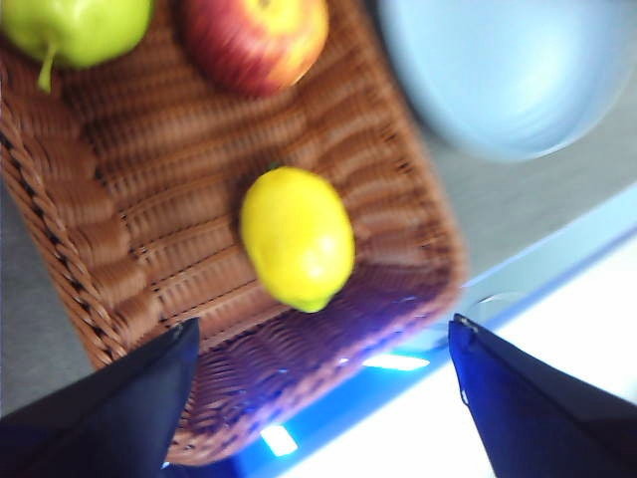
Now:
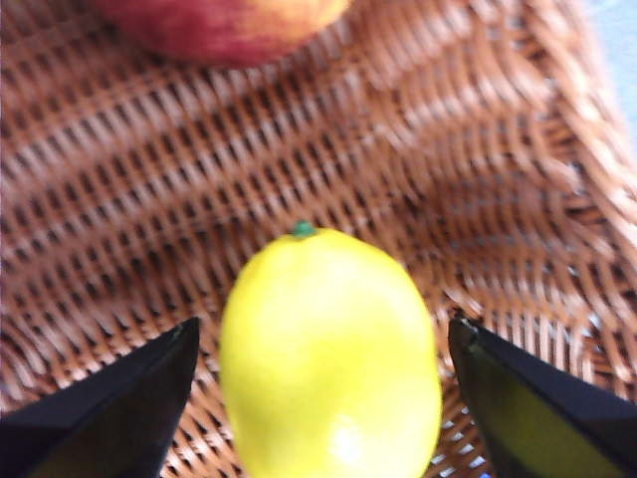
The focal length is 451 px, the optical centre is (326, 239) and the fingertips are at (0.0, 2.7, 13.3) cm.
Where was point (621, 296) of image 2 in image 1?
[422, 205]
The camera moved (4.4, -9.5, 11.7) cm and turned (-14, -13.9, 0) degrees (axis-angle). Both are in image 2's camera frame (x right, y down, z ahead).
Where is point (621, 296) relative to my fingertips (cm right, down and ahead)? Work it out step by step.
In image 1: (422, 205)
Lens distortion: small
Corrected for the turn = (422, 205) rotated by (14, 13.9, 0) degrees = (555, 81)
Parallax in y = 81 - 296 = -215 px
Pixels from centre = 81 - 239 = -158 px
Depth = (focal length * move down - pixels from centre * move ahead) / parallax = (451 * (-9.5) - (-158) * 11.7) / (-215) = (-4284.5 - (-1848.6)) / (-215) = -2435.9 / (-215) = 11.3 cm
Right of the camera = (x - centre x) * depth / focal length = (621 - 326) * 11.3 / 451 = 7.4 cm
Down from the camera = (y - centre y) * depth / focal length = (296 - 239) * 11.3 / 451 = 1.4 cm
Offset = (right, down, depth) - fingertips = (7.4, 1.4, 11.3) - (0.0, 2.7, 13.3) = (7.4, -1.3, -2.0) cm
If I closed now, would that point be between the fingertips? no
